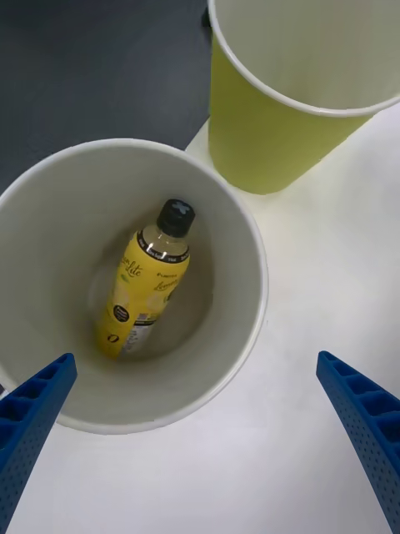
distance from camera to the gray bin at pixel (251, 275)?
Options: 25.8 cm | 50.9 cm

25.8 cm

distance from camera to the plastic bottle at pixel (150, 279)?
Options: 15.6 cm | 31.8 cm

31.8 cm

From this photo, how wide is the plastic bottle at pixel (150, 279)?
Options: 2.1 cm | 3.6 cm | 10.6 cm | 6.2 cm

6.2 cm

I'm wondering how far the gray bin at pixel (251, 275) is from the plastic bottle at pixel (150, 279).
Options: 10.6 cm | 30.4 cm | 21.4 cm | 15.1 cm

10.6 cm

